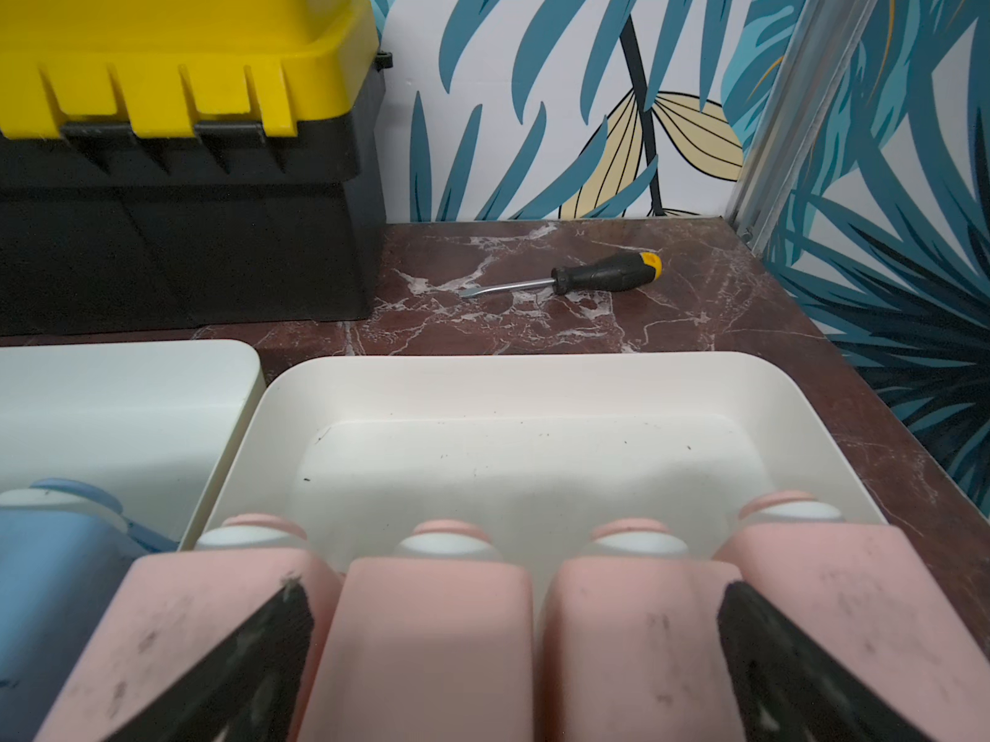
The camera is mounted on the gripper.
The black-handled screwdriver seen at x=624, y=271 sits 27.3 cm from the gripper's fingertips.
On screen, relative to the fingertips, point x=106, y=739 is lower.
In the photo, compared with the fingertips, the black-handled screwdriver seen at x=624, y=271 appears higher.
